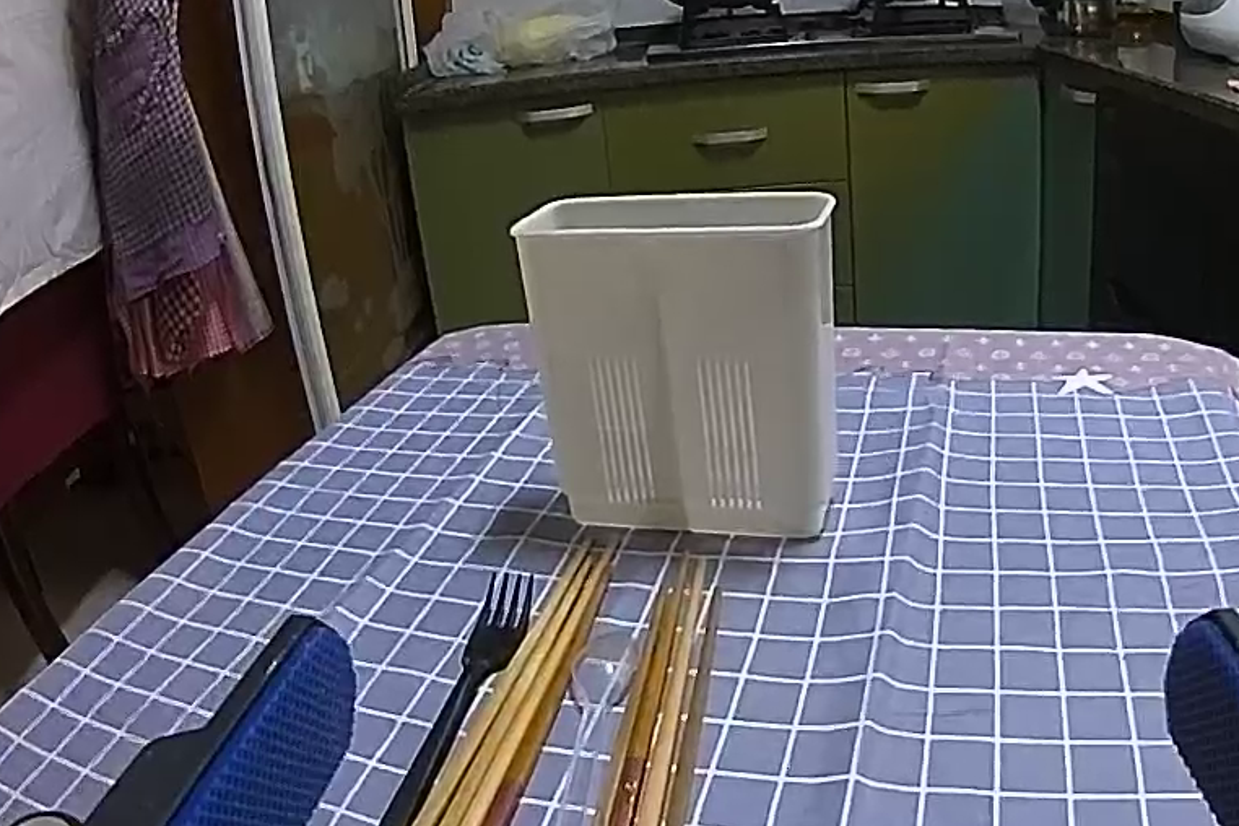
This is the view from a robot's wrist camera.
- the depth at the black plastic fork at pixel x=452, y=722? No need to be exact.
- 37 centimetres
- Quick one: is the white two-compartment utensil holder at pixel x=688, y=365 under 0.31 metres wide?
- yep
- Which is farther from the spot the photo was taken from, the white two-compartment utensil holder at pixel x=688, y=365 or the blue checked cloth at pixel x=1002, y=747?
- the white two-compartment utensil holder
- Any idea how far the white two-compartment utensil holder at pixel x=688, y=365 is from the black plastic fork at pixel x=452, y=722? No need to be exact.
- 19 centimetres
